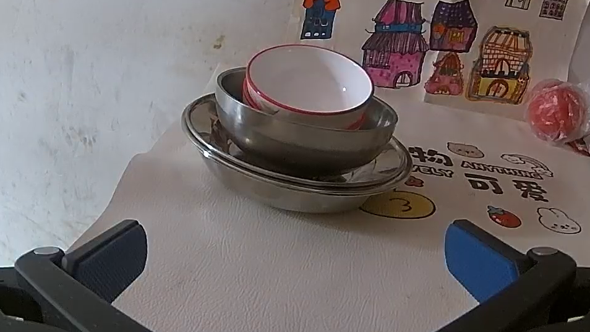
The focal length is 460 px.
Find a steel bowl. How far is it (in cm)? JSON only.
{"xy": [299, 148], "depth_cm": 27.5}
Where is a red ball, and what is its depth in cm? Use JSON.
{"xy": [556, 109], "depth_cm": 47.7}
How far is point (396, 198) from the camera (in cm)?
32.8
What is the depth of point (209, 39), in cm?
57.1
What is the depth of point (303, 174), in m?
0.285
